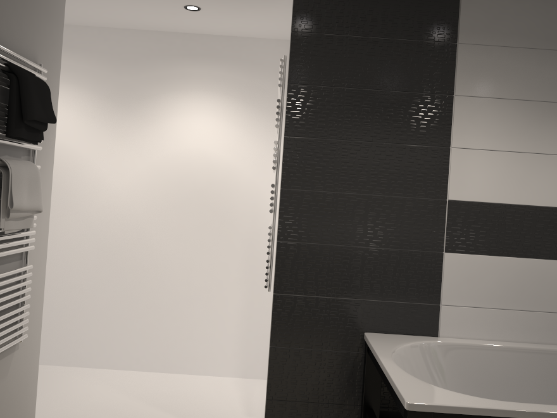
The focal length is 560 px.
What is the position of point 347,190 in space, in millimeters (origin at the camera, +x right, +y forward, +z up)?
(366, 2984, 100)

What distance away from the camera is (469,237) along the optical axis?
9.80ft

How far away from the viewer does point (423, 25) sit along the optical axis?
2.96 m

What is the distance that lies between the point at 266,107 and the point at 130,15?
1141 mm

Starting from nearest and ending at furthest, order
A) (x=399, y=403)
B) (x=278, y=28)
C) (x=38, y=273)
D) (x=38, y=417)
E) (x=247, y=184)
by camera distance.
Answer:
(x=399, y=403) < (x=38, y=273) < (x=38, y=417) < (x=278, y=28) < (x=247, y=184)

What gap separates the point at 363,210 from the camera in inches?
118

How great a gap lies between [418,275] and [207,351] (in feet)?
6.20

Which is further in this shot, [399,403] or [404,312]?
[404,312]

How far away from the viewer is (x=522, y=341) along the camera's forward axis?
3.00 meters

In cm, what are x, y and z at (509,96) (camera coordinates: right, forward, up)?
(124, 297, 60)

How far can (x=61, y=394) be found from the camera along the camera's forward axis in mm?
3671

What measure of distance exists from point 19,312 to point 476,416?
6.62ft

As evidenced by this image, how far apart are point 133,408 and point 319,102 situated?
218 cm

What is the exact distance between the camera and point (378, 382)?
2.93 meters

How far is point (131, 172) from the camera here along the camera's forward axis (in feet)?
13.7

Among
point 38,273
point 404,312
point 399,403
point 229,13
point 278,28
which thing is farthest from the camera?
point 278,28

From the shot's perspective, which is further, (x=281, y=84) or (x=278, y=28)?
(x=278, y=28)

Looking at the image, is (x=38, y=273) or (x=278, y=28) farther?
(x=278, y=28)

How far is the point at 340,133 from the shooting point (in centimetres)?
298

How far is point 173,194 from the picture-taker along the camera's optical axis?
4.18m

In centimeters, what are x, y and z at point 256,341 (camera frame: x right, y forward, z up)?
(-16, 420, -98)

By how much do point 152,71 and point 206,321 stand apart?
1900 mm

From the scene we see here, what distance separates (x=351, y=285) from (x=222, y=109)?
5.98ft
